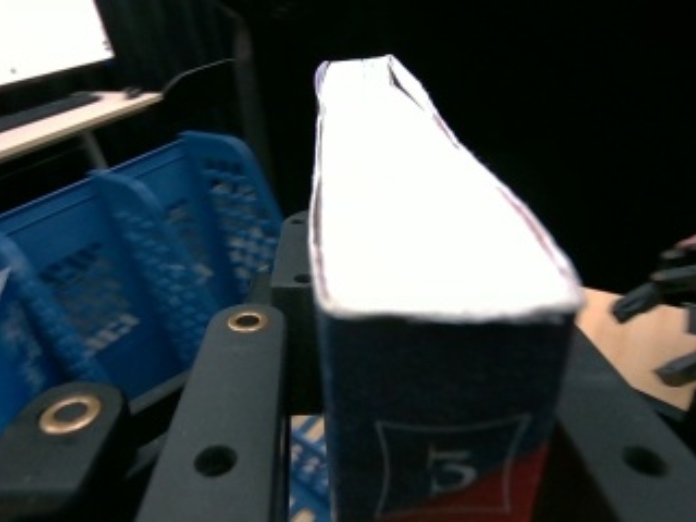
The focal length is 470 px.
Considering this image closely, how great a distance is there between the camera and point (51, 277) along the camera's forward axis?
0.338 m

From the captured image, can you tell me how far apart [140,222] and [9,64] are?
1.815 m

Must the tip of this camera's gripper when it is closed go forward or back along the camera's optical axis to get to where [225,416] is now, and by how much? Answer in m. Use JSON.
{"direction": "back", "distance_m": 0.049}

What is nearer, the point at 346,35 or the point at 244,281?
the point at 244,281

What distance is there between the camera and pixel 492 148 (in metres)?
1.238

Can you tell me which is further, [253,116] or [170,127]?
[170,127]

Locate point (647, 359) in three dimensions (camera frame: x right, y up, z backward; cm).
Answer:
(28.0, -9.3, -44.7)

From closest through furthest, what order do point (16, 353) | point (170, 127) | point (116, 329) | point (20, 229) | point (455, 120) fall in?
point (16, 353), point (20, 229), point (116, 329), point (455, 120), point (170, 127)

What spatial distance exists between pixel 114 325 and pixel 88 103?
1.604 m

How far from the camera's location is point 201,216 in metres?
0.424

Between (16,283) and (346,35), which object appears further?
(346,35)

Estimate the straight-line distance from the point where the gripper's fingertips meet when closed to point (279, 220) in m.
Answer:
0.268

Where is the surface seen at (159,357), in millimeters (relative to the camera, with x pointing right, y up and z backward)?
(-169, -87, -420)

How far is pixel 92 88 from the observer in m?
2.011

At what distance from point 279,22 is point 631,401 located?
1.519 m

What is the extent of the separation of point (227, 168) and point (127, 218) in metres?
0.086

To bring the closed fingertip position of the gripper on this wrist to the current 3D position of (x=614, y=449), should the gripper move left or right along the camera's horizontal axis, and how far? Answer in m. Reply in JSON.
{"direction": "right", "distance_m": 0.029}

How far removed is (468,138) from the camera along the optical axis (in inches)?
50.10

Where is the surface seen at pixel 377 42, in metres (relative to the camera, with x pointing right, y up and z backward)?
(0.081, 0.603, -1.302)

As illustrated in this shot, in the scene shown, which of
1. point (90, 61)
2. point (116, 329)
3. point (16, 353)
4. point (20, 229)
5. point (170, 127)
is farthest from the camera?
point (170, 127)

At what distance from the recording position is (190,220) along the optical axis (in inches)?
16.49

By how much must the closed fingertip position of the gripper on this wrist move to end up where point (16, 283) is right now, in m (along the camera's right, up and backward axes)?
(-0.213, -0.019, -0.186)

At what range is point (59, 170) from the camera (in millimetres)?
1919

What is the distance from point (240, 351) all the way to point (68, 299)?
1.127ft

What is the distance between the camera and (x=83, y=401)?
6.1 cm

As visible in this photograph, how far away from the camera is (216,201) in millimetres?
412

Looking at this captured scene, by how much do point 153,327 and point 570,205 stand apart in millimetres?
1054
